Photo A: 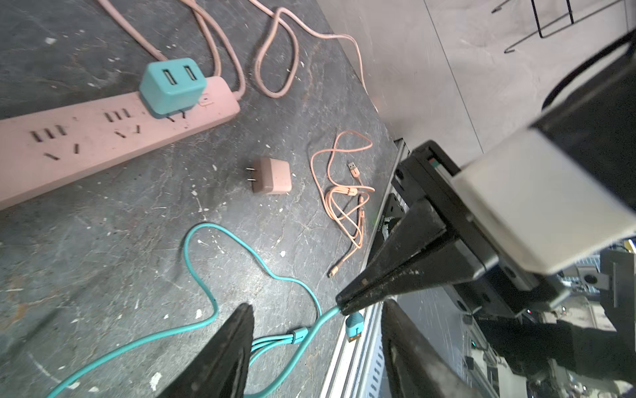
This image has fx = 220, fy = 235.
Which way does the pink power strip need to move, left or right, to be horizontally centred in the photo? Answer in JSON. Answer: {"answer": "right"}
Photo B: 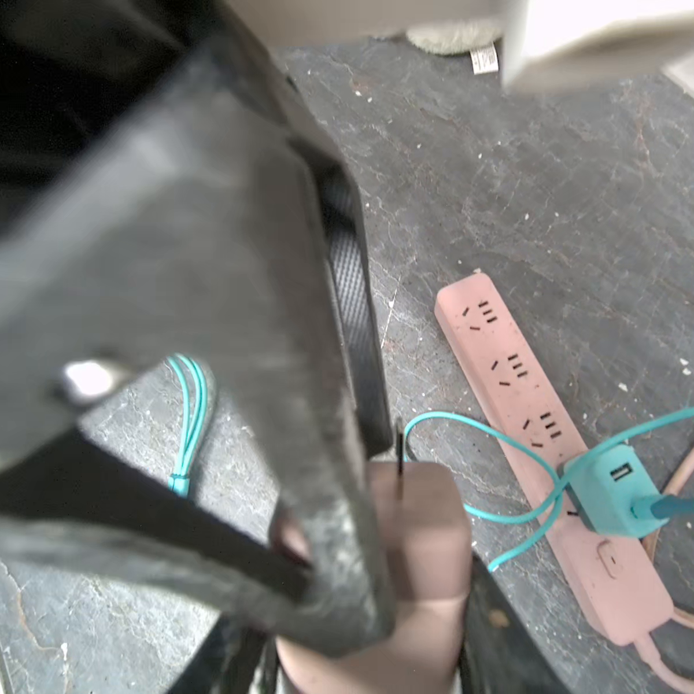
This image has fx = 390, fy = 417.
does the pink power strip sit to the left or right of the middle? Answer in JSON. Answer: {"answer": "right"}
